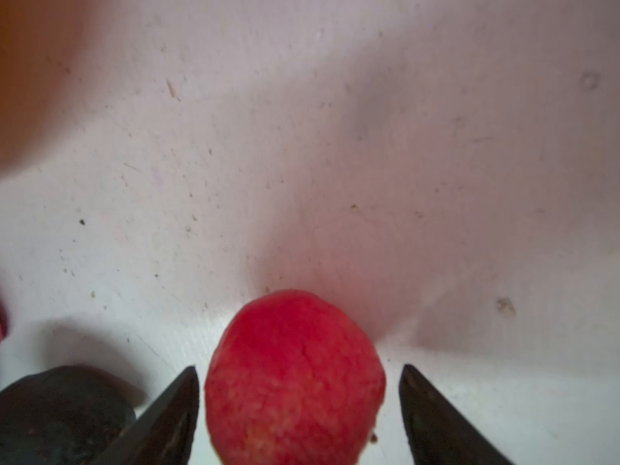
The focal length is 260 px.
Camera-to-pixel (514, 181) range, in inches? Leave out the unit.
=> 3.5
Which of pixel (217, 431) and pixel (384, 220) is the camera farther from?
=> pixel (384, 220)
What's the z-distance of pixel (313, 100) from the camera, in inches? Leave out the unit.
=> 3.7
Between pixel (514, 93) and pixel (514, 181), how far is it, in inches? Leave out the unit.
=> 1.0
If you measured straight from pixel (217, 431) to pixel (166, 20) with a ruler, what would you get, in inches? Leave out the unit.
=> 5.2
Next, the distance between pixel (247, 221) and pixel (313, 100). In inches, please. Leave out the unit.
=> 2.0
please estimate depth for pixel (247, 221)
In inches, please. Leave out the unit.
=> 4.3
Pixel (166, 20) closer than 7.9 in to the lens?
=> yes
